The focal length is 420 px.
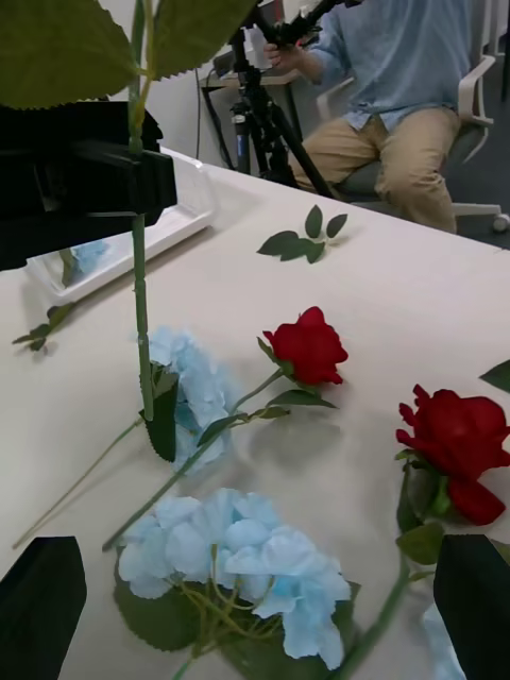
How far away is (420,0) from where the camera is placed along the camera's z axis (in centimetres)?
129.7

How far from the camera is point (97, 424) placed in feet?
1.72

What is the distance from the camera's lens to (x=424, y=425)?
1.050 ft

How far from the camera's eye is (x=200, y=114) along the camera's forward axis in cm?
240.1

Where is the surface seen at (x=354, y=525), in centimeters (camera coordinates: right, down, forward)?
(8.6, 15.1, 34.1)

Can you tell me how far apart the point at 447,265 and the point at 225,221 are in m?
0.45

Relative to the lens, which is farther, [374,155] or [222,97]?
[222,97]

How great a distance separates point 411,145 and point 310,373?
1.34 metres

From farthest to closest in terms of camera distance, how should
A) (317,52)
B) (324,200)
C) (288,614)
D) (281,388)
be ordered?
(317,52) → (324,200) → (281,388) → (288,614)

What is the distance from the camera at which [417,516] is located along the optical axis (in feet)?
0.96

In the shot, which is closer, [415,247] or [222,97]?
[415,247]

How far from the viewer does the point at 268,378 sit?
481mm

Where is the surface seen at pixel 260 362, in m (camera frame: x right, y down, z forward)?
(0.014, 0.026, 0.512)

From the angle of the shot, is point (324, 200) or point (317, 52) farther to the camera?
point (317, 52)

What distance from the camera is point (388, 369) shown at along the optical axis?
445 mm

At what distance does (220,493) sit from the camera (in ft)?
0.95

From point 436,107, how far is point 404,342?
1.40 m

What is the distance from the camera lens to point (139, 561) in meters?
0.31

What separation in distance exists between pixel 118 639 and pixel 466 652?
344mm

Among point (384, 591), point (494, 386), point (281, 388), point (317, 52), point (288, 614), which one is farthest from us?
point (317, 52)

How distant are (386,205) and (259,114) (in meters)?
0.61

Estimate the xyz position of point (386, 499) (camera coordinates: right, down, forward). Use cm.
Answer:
(11.4, 13.3, 34.8)

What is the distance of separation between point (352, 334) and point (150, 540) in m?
0.31
